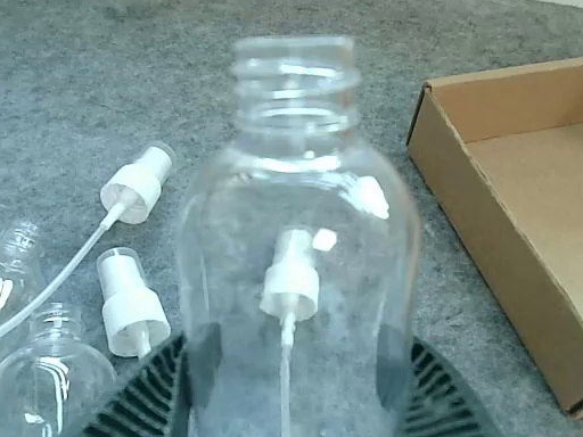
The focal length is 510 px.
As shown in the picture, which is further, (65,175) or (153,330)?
(65,175)

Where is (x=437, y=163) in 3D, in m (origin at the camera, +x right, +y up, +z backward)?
(0.068, 0.026, -0.244)

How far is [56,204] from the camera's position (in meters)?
0.242

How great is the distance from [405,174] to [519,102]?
0.068 m

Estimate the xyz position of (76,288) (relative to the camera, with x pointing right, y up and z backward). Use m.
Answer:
(-0.090, -0.029, -0.213)

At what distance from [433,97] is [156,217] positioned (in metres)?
0.140

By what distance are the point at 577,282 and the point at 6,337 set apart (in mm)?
237

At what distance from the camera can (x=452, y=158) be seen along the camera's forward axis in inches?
9.10

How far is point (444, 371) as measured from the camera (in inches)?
5.00

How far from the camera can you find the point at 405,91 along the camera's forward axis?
312 mm

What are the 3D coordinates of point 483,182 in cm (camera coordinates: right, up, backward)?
(7.8, 1.4, -21.2)

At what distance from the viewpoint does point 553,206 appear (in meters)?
0.253

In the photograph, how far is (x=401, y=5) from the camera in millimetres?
375

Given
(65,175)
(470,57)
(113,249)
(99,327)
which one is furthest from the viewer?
(470,57)

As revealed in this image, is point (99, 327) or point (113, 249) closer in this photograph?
point (99, 327)

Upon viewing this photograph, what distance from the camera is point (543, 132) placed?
28.8 cm

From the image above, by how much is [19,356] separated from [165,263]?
6.6cm

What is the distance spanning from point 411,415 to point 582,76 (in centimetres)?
22.5

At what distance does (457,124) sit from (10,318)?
223 mm

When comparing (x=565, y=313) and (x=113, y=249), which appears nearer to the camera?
(x=565, y=313)

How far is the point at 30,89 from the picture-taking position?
299 millimetres

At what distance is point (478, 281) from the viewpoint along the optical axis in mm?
224

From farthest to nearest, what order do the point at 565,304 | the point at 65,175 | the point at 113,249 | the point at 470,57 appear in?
the point at 470,57 → the point at 65,175 → the point at 113,249 → the point at 565,304
